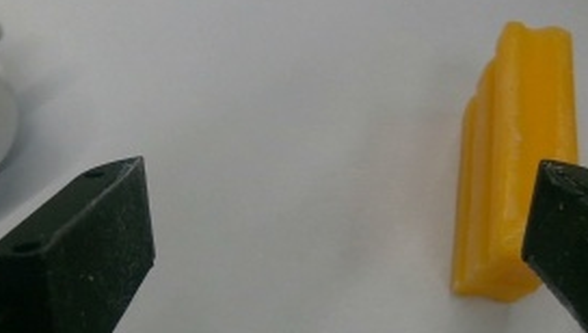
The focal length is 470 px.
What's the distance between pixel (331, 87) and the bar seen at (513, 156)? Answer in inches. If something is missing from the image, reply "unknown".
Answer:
Best guess: 4.8 in.
